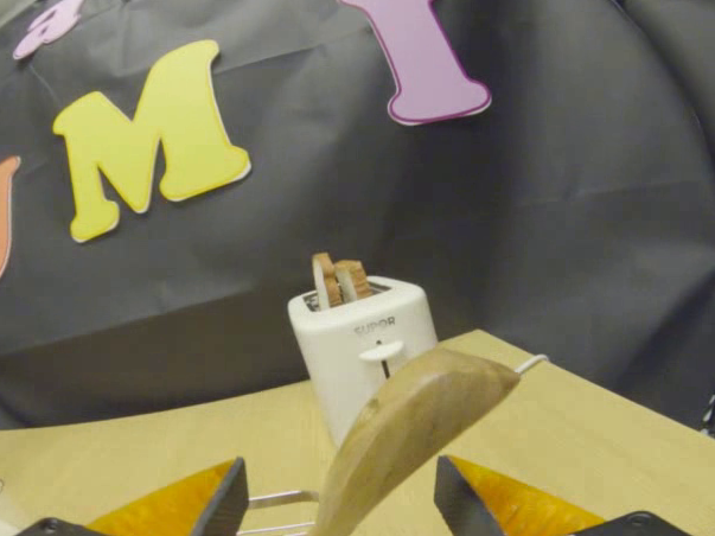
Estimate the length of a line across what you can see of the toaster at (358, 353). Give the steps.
Physical size: about 12.4 cm
Edges: (308, 371), (433, 327)
Size in the image = sqrt((433 - 308)^2 + (371 - 327)^2) = 133 px
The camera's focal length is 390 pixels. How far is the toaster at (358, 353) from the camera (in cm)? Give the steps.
Distance from the camera = focal length * physical size / size in the image = 390 * 12.4 / 133 = 36.4 cm
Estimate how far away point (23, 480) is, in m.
0.398
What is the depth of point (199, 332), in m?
0.579
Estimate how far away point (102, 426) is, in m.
0.598
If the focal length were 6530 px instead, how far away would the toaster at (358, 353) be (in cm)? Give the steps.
Distance from the camera = focal length * physical size / size in the image = 6530 * 12.4 / 133 = 608.8 cm
